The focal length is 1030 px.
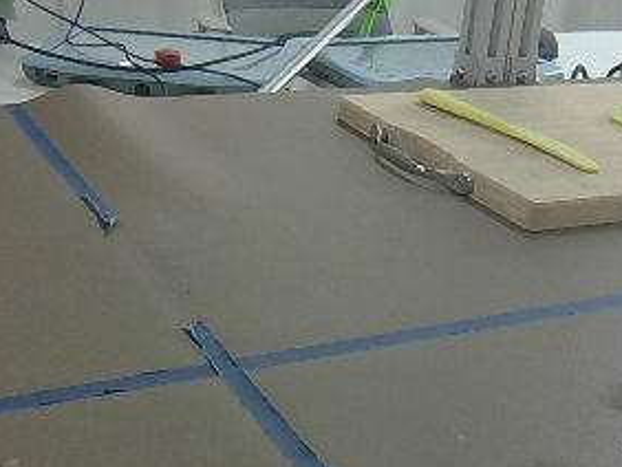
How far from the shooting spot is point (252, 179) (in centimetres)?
61.0

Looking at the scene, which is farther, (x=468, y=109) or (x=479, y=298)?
(x=468, y=109)

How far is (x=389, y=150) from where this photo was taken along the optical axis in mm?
657

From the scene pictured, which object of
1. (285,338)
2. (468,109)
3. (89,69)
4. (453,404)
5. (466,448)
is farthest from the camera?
(89,69)

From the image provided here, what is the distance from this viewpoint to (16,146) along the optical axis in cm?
64.2

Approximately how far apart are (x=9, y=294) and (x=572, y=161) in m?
0.346

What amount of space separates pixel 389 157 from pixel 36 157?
0.706 ft

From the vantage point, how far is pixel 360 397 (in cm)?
38.2

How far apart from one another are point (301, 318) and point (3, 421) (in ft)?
0.460

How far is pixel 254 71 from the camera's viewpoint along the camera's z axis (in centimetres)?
120.0

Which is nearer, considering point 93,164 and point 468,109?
point 93,164

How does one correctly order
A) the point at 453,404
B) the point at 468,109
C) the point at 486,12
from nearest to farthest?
the point at 453,404 < the point at 468,109 < the point at 486,12

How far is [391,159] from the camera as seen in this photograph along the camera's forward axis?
0.654 meters

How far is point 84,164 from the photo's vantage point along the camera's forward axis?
2.032 feet

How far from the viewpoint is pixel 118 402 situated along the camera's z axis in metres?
0.367

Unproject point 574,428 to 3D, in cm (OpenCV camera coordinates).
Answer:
(9.7, 7.2, 37.1)

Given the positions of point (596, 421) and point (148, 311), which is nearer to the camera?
point (596, 421)

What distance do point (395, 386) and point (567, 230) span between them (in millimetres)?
216

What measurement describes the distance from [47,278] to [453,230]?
21.6 centimetres

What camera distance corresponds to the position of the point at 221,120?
2.389 ft

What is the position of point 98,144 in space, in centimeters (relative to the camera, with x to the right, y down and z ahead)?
(-13.2, -5.5, 65.4)

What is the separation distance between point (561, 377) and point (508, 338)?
0.122ft

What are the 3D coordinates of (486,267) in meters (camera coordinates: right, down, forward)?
(0.087, 0.017, 0.512)
